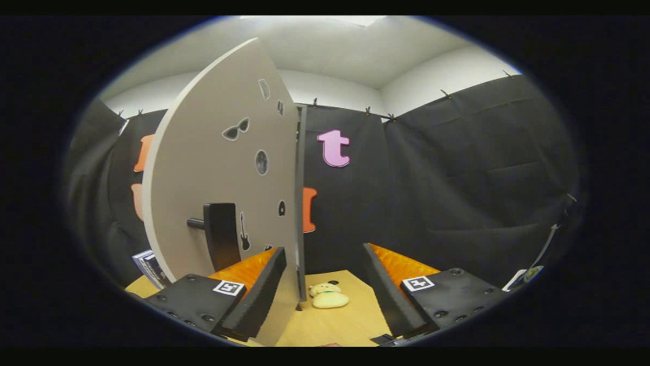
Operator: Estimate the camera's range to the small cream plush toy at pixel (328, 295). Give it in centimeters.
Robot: The depth is 56.8cm.
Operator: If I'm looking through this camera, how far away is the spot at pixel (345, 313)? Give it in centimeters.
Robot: Approximately 47.7cm.
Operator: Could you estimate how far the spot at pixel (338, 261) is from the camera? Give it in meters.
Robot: It's roughly 0.927m from the lens.
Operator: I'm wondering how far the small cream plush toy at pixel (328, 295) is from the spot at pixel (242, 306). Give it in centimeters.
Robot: They're about 67.0cm apart.
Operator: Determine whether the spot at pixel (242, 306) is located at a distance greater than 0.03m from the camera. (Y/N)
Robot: Y
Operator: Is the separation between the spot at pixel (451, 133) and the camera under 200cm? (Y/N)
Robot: Y
